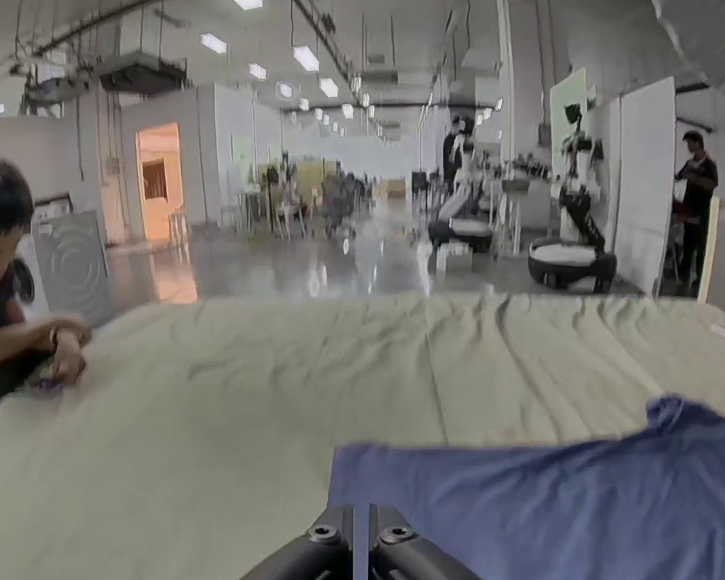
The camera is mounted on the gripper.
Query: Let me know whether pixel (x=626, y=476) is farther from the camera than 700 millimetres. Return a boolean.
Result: False
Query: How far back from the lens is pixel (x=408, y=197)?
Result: 651.4 centimetres
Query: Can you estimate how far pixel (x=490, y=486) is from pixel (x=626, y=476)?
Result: 18.7 centimetres
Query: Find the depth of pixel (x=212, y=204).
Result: 669.9 centimetres
